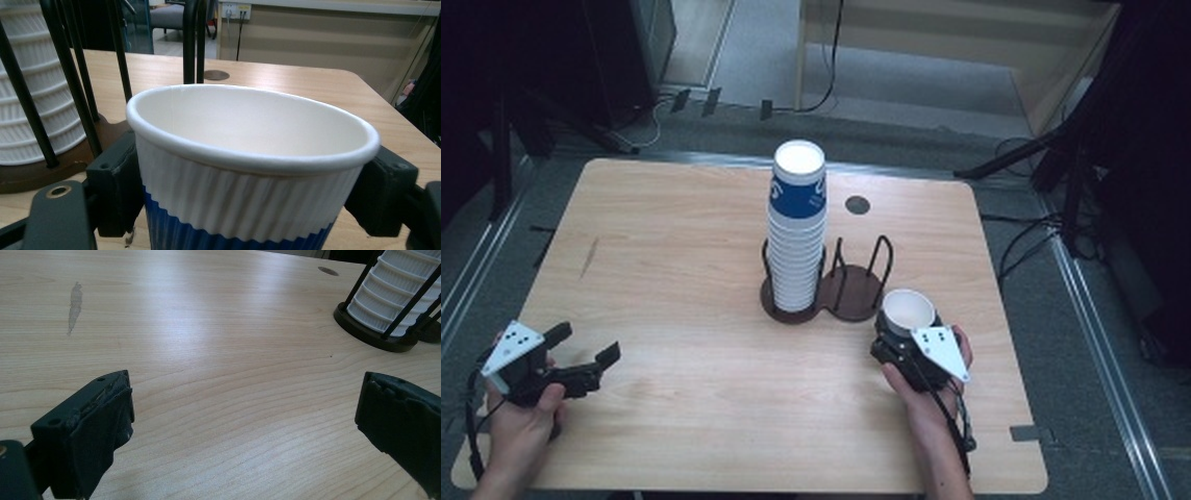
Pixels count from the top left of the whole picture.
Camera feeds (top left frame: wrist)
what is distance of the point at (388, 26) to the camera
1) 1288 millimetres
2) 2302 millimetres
1)

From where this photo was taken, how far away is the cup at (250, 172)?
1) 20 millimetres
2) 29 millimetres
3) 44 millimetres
3)

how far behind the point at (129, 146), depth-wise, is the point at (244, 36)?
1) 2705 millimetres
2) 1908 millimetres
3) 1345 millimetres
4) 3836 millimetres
3)

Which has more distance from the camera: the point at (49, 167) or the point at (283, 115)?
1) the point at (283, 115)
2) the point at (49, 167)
2)

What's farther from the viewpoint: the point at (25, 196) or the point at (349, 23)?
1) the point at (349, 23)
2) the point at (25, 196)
1)

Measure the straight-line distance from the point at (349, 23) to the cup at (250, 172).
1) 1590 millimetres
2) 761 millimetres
1)

